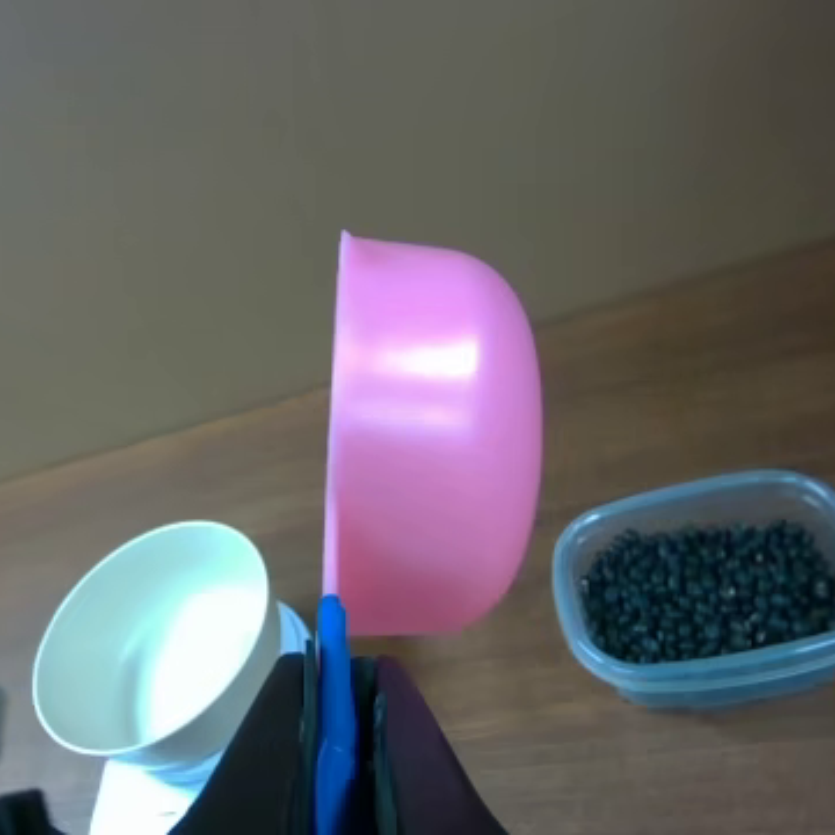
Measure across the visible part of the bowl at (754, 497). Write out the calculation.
Physical size ≈ 12.1 cm
Edges: (703, 481), (747, 702)
Apparent size = √((747 − 703)² + (702 − 481)²) = 225 px
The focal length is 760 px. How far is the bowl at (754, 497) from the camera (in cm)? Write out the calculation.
Distance = focal length × physical size / apparent size = 760 × 12.1 / 225 = 40.9 cm
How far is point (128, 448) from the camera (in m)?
0.823
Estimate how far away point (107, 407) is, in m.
0.794
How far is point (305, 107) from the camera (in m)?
0.586
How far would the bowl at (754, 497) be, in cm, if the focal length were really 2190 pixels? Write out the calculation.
Distance = focal length × physical size / apparent size = 2190 × 12.1 / 225 = 117.8 cm
